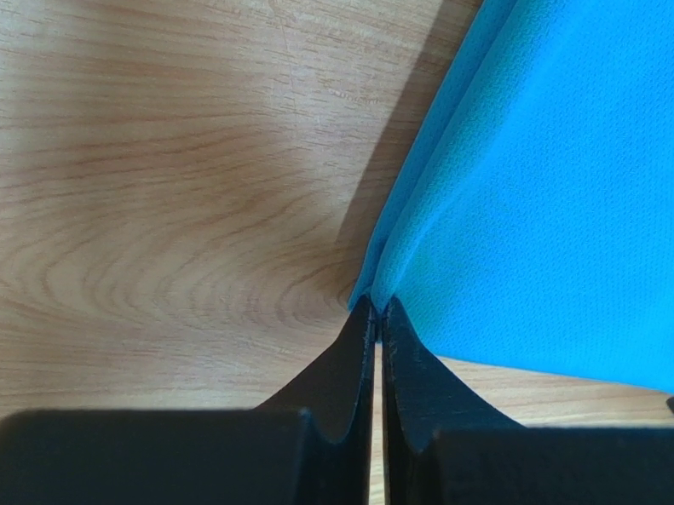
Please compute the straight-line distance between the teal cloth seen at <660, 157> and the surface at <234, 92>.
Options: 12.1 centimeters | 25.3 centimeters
12.1 centimeters

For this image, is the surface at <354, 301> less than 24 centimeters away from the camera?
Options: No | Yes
Yes

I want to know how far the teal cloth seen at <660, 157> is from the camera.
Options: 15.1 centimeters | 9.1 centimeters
15.1 centimeters

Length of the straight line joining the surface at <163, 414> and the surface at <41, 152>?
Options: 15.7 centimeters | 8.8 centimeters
8.8 centimeters

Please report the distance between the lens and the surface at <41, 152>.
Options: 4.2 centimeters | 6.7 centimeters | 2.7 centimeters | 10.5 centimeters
10.5 centimeters

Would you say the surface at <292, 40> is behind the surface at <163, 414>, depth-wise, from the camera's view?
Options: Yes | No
Yes

